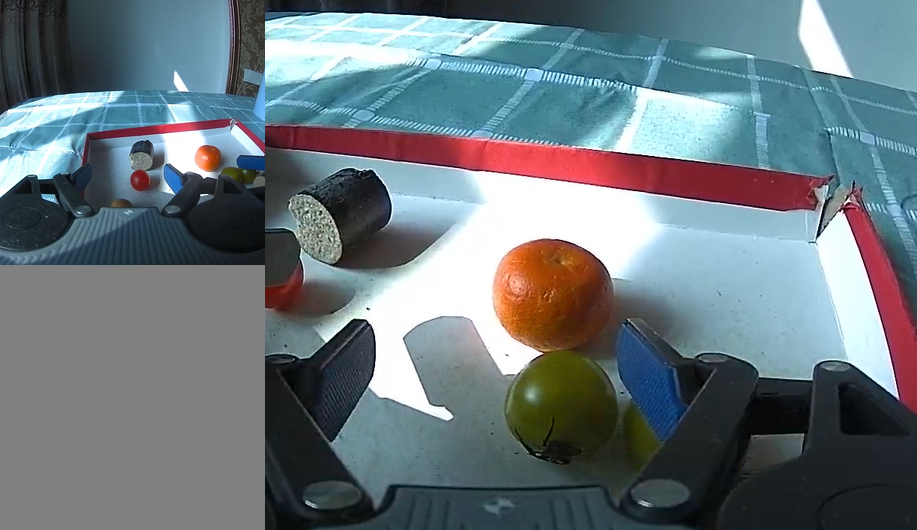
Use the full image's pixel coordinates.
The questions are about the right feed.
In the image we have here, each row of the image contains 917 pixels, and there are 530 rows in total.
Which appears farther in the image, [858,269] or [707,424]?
[858,269]

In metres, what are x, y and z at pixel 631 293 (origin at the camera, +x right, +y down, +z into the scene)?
(0.017, 0.012, 0.236)

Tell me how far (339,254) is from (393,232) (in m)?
0.04

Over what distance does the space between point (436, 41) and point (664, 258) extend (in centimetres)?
36.3

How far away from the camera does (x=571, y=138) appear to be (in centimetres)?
35.1

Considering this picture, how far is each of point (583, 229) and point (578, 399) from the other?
0.12 meters

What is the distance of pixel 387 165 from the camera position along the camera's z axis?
0.27m

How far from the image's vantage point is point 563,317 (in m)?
0.19

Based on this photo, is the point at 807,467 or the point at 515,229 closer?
the point at 807,467

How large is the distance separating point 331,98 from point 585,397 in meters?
0.33

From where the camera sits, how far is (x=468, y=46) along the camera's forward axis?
488 millimetres

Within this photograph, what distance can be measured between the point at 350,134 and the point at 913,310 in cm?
29.8

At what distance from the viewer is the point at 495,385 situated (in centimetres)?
19.3

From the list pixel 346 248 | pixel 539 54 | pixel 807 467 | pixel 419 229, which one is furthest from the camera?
pixel 539 54

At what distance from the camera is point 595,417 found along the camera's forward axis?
16.1 cm

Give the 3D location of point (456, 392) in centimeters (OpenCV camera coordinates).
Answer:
(-4.6, 4.5, 18.9)

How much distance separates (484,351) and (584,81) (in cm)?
28.0

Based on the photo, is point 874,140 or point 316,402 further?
point 874,140

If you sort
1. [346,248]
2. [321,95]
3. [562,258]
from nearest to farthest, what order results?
[562,258] < [346,248] < [321,95]

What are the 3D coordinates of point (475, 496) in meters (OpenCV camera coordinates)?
(-0.012, 0.027, 0.059)

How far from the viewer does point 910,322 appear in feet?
0.61

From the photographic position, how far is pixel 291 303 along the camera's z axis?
0.21 metres

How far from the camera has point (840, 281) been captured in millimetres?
241
